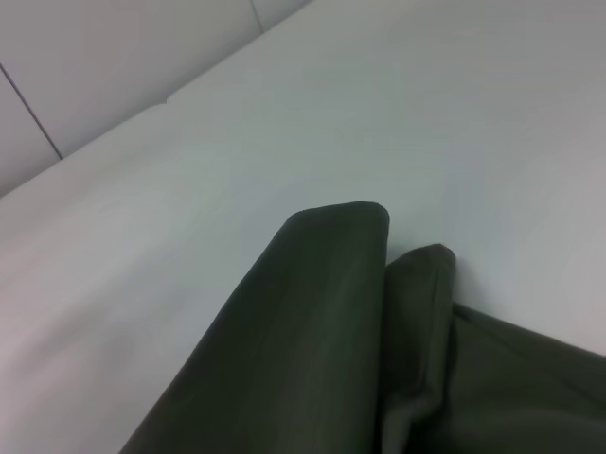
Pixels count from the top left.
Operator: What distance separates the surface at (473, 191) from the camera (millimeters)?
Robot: 412
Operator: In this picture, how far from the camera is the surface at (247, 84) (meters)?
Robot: 0.773
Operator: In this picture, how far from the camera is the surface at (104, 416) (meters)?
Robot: 0.358
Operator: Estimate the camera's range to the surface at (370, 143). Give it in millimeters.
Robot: 522
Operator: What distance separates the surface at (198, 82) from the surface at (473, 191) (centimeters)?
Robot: 55.8
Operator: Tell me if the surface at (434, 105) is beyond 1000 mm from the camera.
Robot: No
